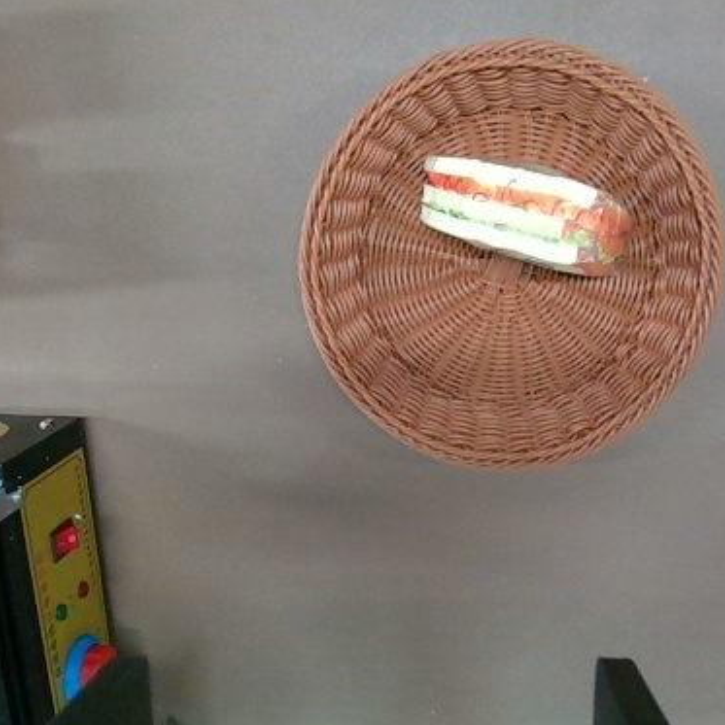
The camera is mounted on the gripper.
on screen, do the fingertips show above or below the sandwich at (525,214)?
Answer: below
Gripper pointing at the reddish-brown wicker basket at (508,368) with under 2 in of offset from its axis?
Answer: no
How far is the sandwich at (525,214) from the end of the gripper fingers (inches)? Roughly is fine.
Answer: 14 in
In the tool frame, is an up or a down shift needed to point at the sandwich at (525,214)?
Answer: up
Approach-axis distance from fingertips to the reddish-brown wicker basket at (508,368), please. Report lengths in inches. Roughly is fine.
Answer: 17 in
